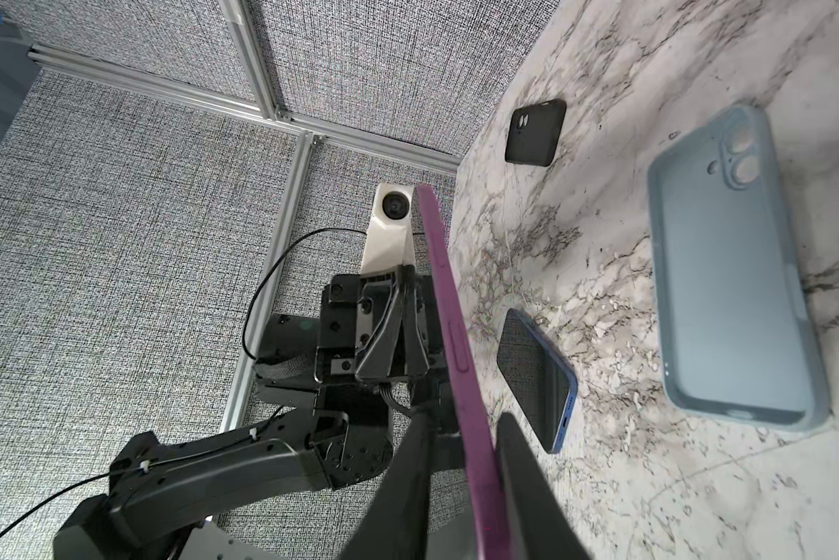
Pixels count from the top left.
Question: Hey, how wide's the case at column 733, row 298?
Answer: Approximately 0.08 metres.

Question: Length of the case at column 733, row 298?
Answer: Around 0.15 metres long.

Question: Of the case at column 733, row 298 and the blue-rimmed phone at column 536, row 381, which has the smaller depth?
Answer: That's the case.

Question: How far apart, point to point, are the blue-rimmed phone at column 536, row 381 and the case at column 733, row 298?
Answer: Somewhere around 0.20 metres.

